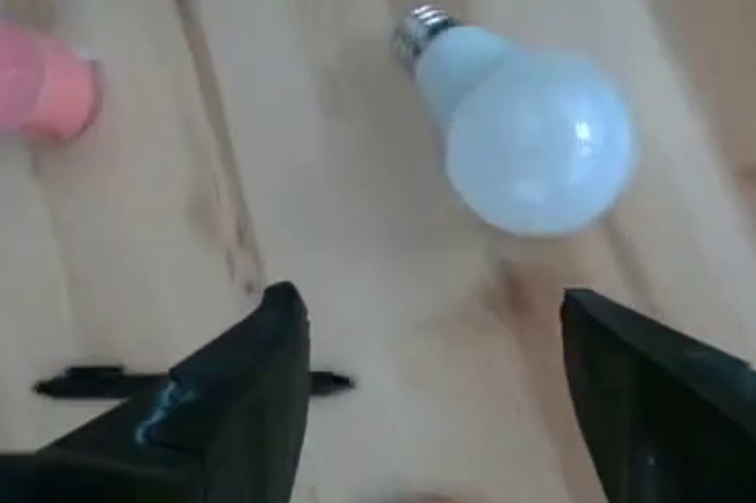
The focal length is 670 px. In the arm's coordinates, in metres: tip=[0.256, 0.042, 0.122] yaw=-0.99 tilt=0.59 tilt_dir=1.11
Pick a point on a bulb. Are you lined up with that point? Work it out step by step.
Bulb: pixel (526, 107)
Going straight down, the gripper lands at: (530, 306)
Gap right in the image ≈ 0.006 m
Gap up in the image ≈ 0.057 m
Image right, in the arm's axes = (cos(yaw), sin(yaw)) = (cos(-0.99), sin(-0.99)) = (0.549, -0.836)
Image up, in the arm's axes = (-sin(yaw), cos(yaw)) = (0.836, 0.549)
Move = gap right * image right + gap up * image up = 0.006 * (0.549, -0.836) + 0.057 * (0.836, 0.549) = (0.051, 0.026) m
Target = tip + move = (0.256, 0.042) + (0.051, 0.026) = (0.307, 0.068) m
Length of the move = sqrt(0.051^2 + 0.026^2) = 0.057 m
Lined up (within 0.02 m)? 0.057 >= 0.02, so no
